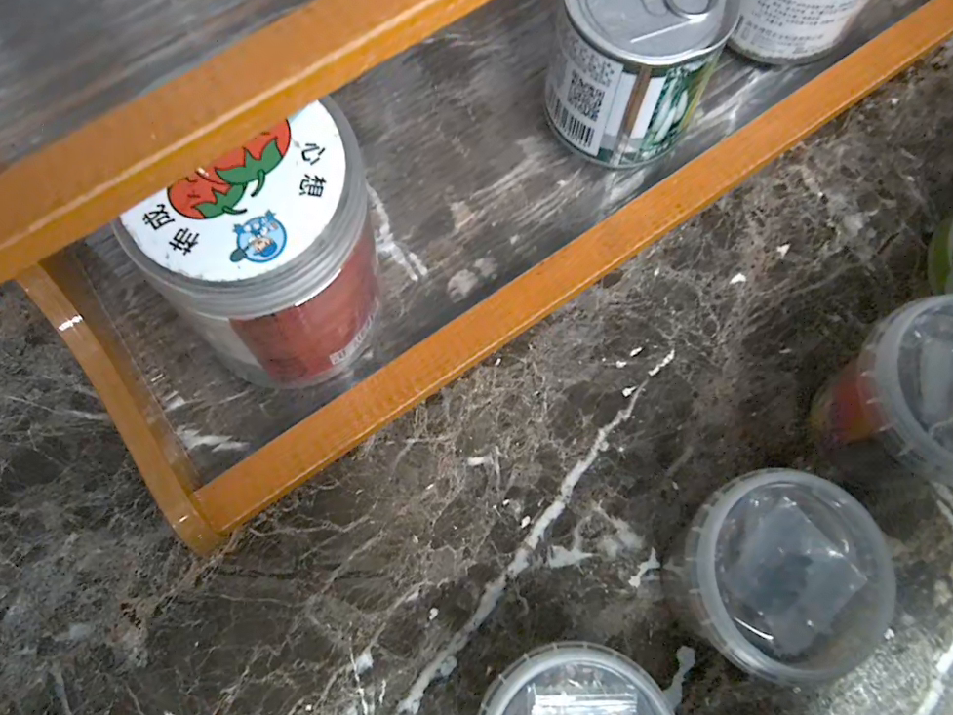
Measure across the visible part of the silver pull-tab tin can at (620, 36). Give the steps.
Physical size ≈ 6.6 cm
Edges: (557, 29), (722, 49)
Size in pixels = √((722 − 557)² + (49 − 29)²) = 166 px
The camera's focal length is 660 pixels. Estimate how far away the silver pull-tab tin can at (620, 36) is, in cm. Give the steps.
Distance from the camera = focal length × physical size ÷ size in pixels = 660 × 6.6 ÷ 166 = 26.2 cm
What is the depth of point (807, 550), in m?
0.232
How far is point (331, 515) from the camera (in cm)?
29.1
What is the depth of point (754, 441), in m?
0.304
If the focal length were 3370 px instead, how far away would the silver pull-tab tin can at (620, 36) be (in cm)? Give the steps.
Distance from the camera = focal length × physical size ÷ size in pixels = 3370 × 6.6 ÷ 166 = 134.0 cm
